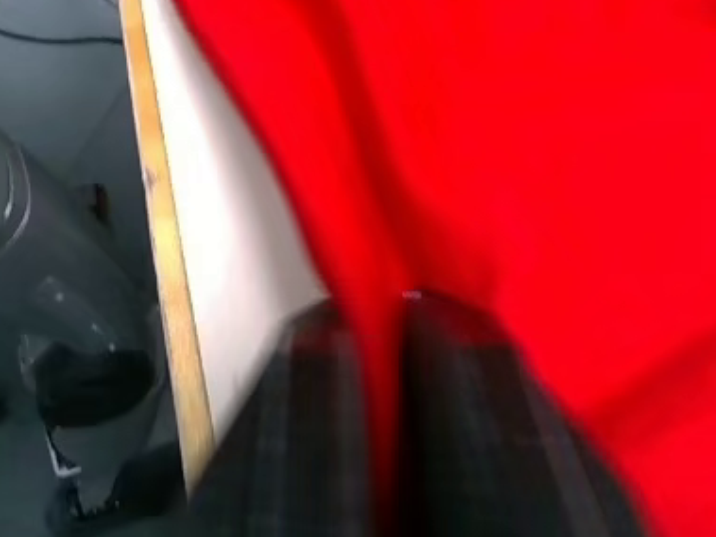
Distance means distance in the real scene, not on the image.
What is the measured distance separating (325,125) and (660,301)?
53 mm

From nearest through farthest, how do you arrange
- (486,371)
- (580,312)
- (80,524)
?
(486,371)
(580,312)
(80,524)

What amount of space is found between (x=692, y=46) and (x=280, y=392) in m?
0.10

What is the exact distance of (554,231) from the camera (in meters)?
0.11

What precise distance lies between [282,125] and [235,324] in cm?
2.9

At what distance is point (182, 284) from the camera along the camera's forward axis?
0.11 m

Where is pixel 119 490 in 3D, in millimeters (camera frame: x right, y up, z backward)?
(-239, -222, -744)

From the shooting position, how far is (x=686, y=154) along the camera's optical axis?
11.6 centimetres

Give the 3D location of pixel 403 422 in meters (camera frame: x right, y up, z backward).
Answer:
(0.005, -0.016, -0.079)

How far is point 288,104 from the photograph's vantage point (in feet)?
0.35

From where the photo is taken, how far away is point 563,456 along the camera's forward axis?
0.07 metres

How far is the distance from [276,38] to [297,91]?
1.0 cm

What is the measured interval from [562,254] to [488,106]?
0.03m

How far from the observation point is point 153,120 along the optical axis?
0.11m

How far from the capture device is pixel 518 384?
0.235 ft

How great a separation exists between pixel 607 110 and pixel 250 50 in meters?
0.06

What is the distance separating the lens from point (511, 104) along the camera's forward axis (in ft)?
0.38

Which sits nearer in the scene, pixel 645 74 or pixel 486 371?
pixel 486 371

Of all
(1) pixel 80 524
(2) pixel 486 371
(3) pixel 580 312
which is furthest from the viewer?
(1) pixel 80 524

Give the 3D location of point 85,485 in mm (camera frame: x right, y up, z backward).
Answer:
(-287, -227, -779)

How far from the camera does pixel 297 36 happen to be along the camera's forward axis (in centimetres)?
11.1

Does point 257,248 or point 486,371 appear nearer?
point 486,371

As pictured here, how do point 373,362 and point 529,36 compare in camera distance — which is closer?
point 373,362
